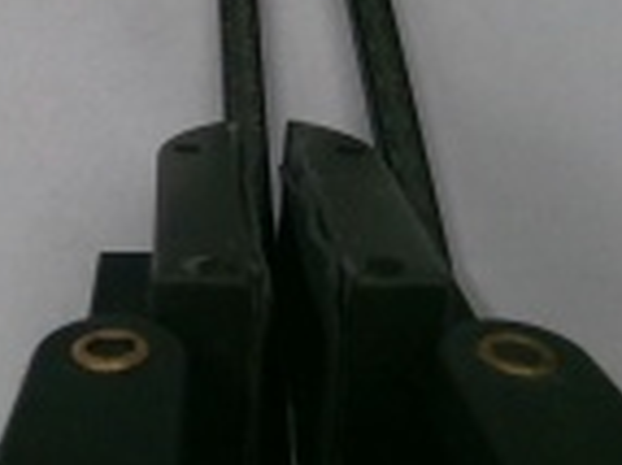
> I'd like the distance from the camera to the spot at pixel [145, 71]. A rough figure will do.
About 0.12 meters.
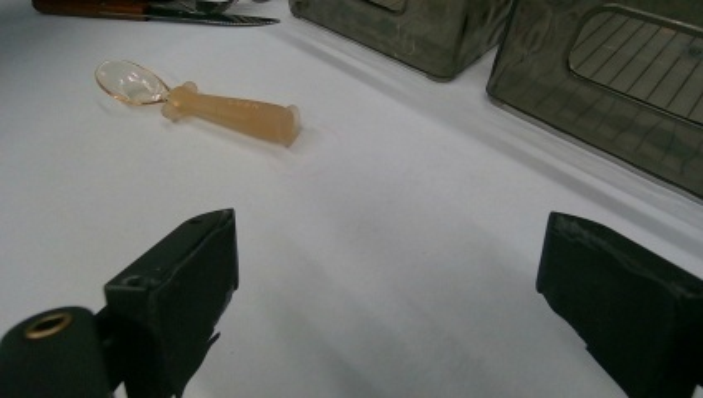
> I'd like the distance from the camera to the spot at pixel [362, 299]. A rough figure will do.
About 0.14 meters.
